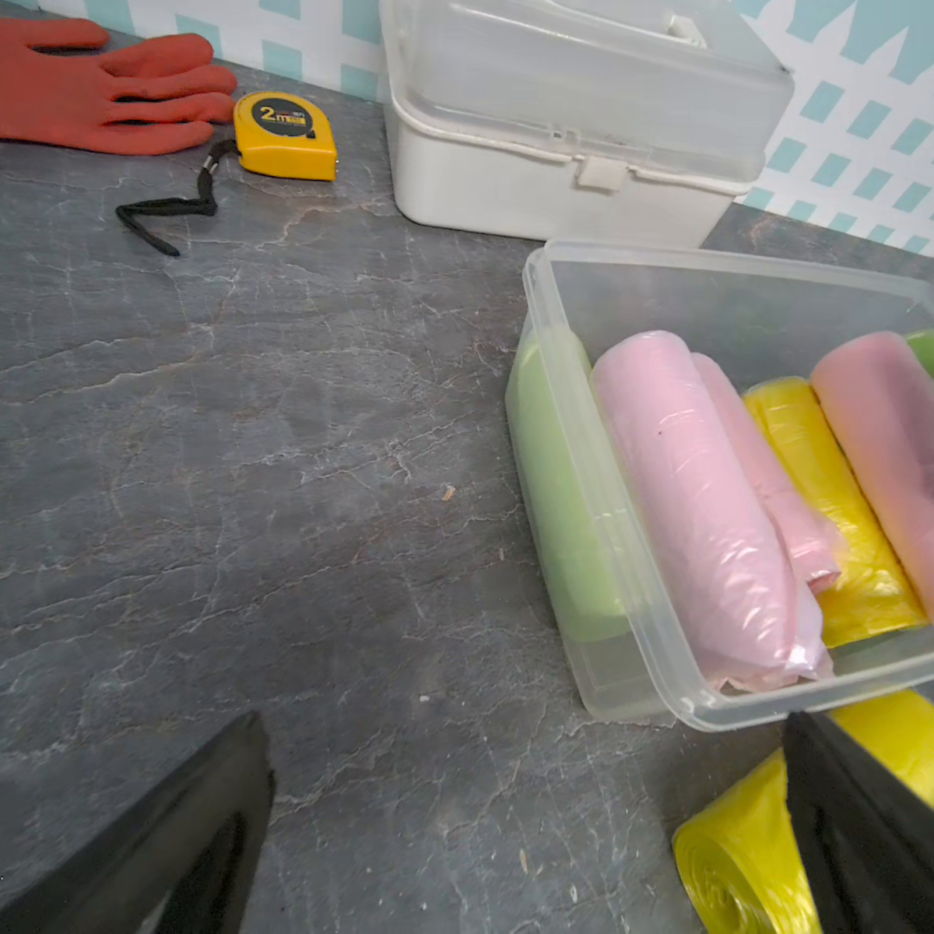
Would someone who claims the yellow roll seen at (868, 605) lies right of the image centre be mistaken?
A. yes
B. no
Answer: B
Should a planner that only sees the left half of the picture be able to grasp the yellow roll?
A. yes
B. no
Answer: B
